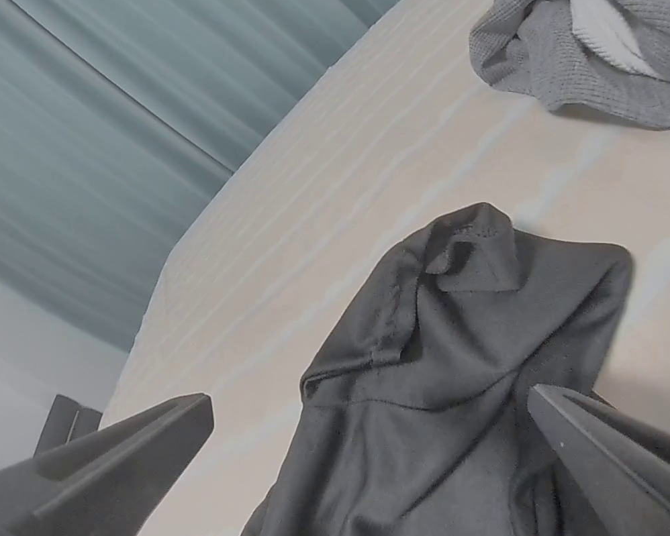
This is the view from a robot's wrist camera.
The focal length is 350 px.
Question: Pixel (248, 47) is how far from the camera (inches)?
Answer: About 42.4 inches.

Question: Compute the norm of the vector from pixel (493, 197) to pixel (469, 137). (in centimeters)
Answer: They're about 7.3 centimeters apart.

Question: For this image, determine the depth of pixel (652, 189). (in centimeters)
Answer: Roughly 11.5 centimeters.

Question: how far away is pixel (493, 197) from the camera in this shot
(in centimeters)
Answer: Looks like 19.2 centimeters.

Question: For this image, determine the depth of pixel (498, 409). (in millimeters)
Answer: 125 millimeters from the camera.

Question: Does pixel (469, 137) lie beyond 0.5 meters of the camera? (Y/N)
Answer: N.

